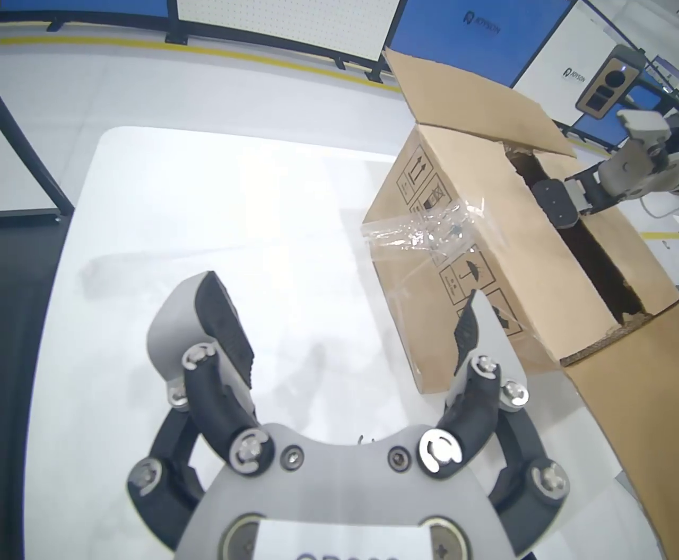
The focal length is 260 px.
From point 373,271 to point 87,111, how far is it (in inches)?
65.61

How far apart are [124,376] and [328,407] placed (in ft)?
0.605

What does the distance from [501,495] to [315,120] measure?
1.838 metres

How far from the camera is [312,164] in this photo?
402 mm

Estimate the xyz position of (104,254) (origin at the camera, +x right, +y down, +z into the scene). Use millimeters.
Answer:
(-249, -27, 248)

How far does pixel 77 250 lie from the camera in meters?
0.241

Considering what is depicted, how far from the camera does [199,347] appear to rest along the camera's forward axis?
8.1 centimetres

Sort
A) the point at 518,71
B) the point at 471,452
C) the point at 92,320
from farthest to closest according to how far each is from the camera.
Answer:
1. the point at 518,71
2. the point at 92,320
3. the point at 471,452

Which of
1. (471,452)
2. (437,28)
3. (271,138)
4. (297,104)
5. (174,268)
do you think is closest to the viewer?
(471,452)

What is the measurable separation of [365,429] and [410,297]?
5.63 inches

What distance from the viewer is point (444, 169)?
0.215 metres

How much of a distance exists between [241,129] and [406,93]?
1404 mm

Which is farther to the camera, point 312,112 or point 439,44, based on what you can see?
point 439,44

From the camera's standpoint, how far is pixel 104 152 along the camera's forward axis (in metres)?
0.300

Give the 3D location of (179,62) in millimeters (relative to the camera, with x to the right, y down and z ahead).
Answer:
(-1018, -1333, 1443)

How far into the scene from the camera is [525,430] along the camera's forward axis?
7.4 centimetres

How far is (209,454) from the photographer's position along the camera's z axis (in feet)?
0.671

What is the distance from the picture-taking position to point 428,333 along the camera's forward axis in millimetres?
257

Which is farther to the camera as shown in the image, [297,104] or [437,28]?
[437,28]

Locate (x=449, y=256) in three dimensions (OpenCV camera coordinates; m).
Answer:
(0.090, -0.020, 0.220)

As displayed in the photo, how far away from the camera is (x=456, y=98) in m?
0.271

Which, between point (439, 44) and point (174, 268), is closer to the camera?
point (174, 268)

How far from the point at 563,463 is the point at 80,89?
2166mm
